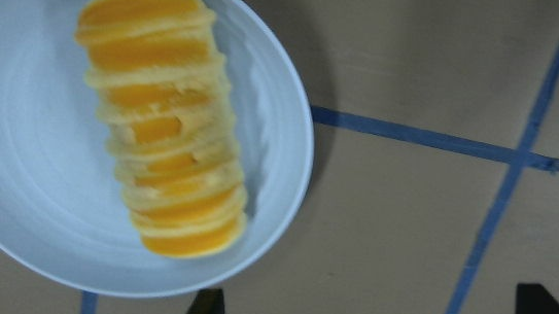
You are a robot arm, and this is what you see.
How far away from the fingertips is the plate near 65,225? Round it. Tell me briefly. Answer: The fingertips are 0.21 metres from the plate near 65,225.
